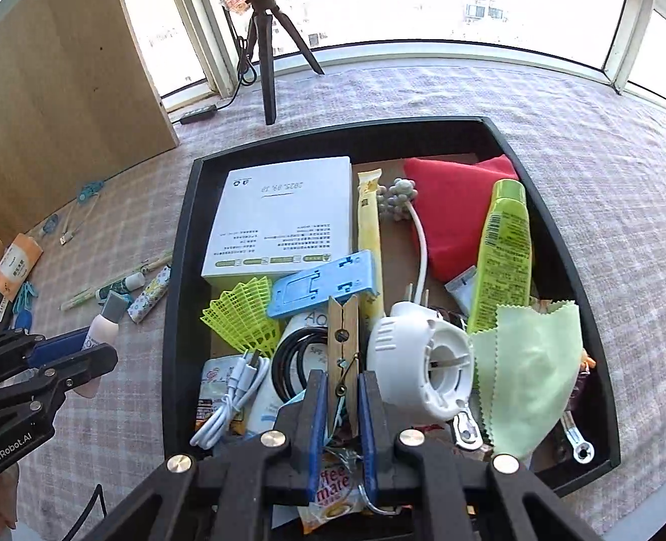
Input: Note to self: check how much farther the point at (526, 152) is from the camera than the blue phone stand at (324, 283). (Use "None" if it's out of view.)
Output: Looks like 109mm.
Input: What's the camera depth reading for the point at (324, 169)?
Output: Depth: 268mm.
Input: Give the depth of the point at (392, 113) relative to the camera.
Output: 360mm or so.
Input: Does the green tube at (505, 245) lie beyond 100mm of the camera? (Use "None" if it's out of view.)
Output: Yep
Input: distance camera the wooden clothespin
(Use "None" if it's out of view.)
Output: Approximately 135mm.
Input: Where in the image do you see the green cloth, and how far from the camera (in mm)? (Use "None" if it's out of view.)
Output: (525, 371), 159mm
